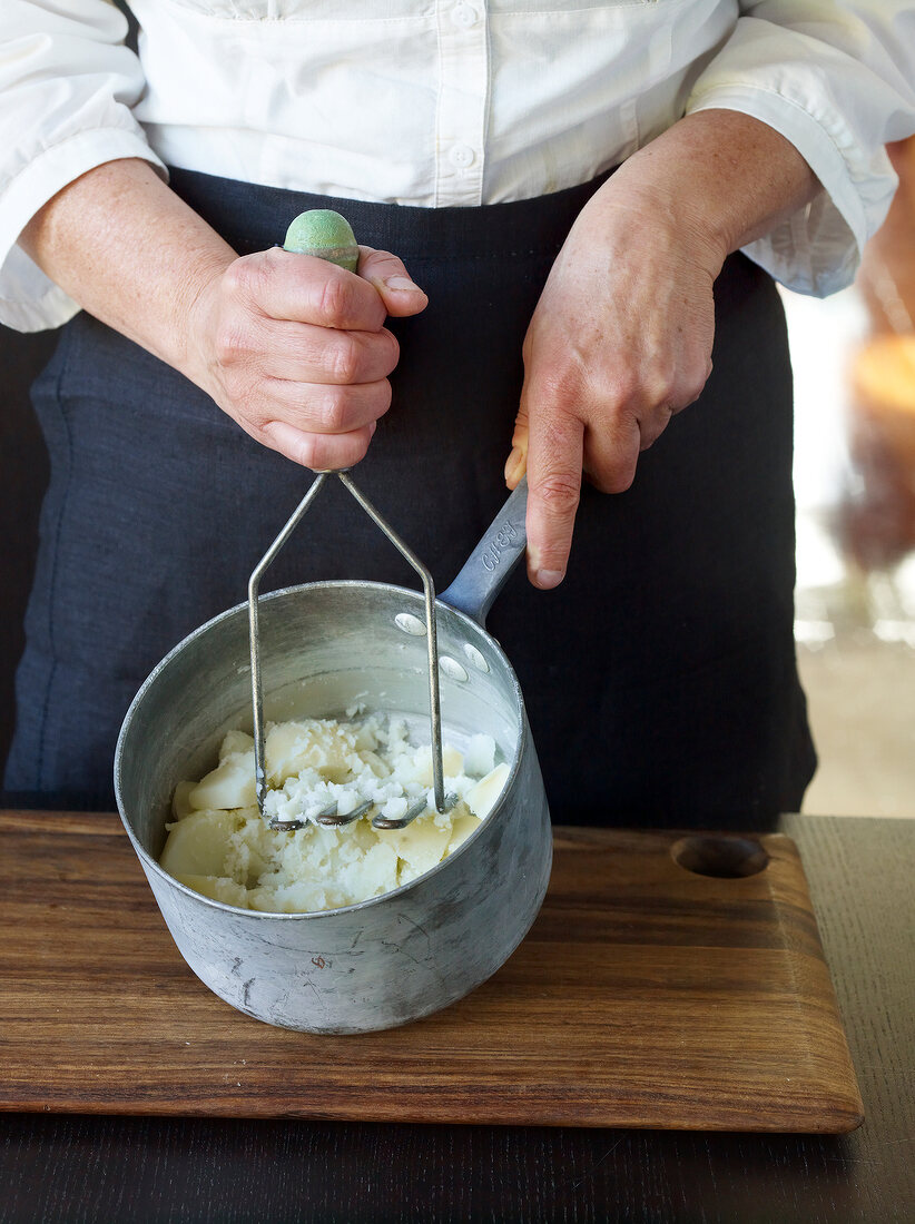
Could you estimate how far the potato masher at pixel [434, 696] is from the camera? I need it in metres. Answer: 0.734 metres
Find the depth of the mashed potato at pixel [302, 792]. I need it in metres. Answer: 0.784 metres
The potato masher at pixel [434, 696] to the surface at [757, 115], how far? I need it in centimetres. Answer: 32.8 centimetres
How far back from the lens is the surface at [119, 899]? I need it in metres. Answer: 0.838 metres
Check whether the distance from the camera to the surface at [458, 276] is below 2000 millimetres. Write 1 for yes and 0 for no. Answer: 1
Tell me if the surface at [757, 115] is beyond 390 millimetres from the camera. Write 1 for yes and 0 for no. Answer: 1
